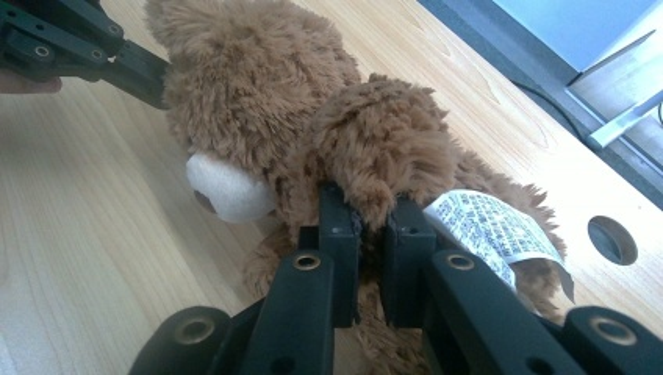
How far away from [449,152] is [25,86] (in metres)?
0.224

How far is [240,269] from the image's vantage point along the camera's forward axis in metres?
0.242

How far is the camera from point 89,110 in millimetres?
282

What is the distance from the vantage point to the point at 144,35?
0.334 meters

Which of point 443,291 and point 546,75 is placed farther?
point 546,75

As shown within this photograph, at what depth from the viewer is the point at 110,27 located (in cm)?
19.5

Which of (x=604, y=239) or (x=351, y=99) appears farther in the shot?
(x=604, y=239)

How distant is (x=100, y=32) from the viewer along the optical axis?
0.627ft

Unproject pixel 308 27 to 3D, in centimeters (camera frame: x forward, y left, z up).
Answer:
(18.7, 1.2, 8.8)

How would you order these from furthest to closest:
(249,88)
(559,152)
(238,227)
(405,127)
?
(559,152) → (238,227) → (249,88) → (405,127)

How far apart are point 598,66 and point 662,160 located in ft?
1.646

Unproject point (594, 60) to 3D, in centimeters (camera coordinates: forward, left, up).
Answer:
(140.5, -110.1, 52.9)

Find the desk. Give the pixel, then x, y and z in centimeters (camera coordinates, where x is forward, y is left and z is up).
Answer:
(96, 235), at (23.5, 16.4, -3.4)

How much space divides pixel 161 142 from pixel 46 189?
0.085 meters

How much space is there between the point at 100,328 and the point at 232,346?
20.7cm

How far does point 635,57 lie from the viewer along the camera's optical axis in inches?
66.27

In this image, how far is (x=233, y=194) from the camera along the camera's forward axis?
0.177m

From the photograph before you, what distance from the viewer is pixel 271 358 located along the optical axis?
1.89 inches

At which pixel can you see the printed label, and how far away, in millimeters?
[494, 227], 94 millimeters

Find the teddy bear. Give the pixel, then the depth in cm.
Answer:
(258, 94), 16.9 cm
